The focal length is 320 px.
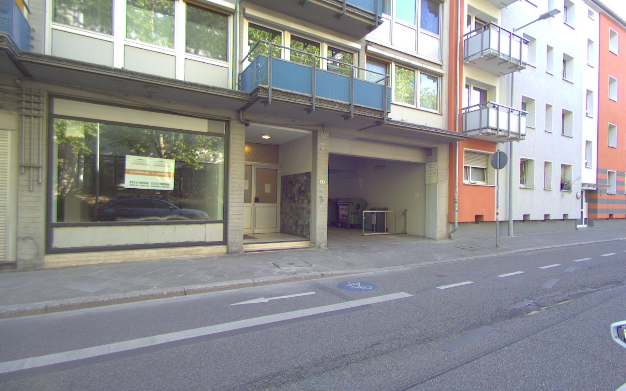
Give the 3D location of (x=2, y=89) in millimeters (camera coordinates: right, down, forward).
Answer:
(-5915, -1970, 6058)

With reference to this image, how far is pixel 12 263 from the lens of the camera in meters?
6.18

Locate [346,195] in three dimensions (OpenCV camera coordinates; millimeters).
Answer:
(1541, -102, 15871)

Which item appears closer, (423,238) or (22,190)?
(22,190)

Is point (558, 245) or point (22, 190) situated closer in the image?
point (22, 190)

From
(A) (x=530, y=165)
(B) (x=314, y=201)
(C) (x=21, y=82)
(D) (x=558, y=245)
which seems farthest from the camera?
(A) (x=530, y=165)

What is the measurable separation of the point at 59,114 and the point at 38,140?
64cm

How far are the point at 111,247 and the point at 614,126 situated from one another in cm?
2726

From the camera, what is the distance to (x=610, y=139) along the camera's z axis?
65.9 ft

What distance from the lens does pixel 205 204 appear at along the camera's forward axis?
384 inches

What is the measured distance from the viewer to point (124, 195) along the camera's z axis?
19068mm

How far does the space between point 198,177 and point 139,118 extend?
13.8 feet

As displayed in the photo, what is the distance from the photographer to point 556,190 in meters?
16.5

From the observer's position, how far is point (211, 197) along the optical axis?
9139 millimetres

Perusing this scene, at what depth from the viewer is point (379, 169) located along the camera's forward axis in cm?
1502

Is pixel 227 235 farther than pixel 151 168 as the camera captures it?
Yes

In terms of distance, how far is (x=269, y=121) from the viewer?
8.70 m

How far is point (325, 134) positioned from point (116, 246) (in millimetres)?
6041

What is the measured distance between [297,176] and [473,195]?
24.6 ft

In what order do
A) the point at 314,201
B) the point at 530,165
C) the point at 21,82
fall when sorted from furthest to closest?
the point at 530,165 → the point at 314,201 → the point at 21,82

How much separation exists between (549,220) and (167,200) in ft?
71.4

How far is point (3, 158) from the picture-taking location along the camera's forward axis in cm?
609

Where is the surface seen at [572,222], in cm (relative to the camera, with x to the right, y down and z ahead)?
(1424, 130, 1778)
